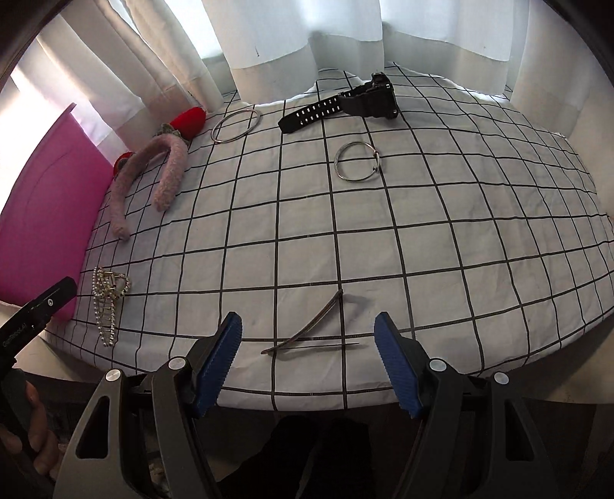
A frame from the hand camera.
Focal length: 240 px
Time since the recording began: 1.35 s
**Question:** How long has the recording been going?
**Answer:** The recording has been going for 1.35 s.

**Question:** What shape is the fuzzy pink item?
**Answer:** A curved U shape

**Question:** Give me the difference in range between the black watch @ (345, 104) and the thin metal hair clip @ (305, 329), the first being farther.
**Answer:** 52 millimeters

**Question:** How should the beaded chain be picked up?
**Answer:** Pinch part of the bunched chain gently and lift it slowly so it doesn't tangle or slip.

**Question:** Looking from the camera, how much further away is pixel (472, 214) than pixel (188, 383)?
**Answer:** 99 millimeters

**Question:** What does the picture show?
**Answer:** A gripper's view of a white cloth with dark grid lines, holding a black watch, metal rings, a fuzzy pink headband, a beaded chain and a thin V-shaped item, with pale curtains behind.

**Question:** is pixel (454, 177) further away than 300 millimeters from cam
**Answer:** no

